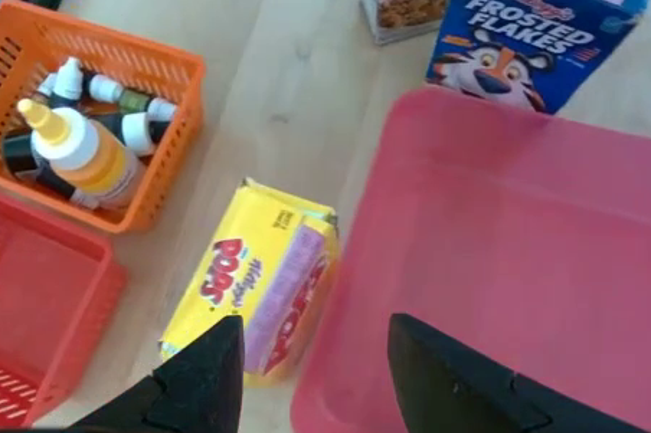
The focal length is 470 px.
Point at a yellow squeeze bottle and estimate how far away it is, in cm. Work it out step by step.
Location: (91, 160)
Edge pixels: (57, 175), (96, 121)
Size in the image = sqrt((96 - 57)^2 + (175 - 121)^2) = 67 px
True size: about 3.3 cm
Distance from the camera = focal length * true size / size in the image = 470 * 3.3 / 67 = 23.1 cm
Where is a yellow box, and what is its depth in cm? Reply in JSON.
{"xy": [264, 271], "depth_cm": 16.2}
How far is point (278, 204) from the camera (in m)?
0.17
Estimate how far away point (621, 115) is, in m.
0.28
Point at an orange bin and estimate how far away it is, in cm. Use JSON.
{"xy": [30, 36], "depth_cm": 31.3}
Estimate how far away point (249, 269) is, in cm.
16.3
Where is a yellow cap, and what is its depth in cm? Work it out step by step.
Location: (46, 122)
Edge pixels: (24, 100), (64, 139)
Size in the image = sqrt((64 - 24)^2 + (139 - 100)^2) = 56 px
True size: about 2.4 cm
Distance from the camera = focal length * true size / size in the image = 470 * 2.4 / 56 = 20.1 cm
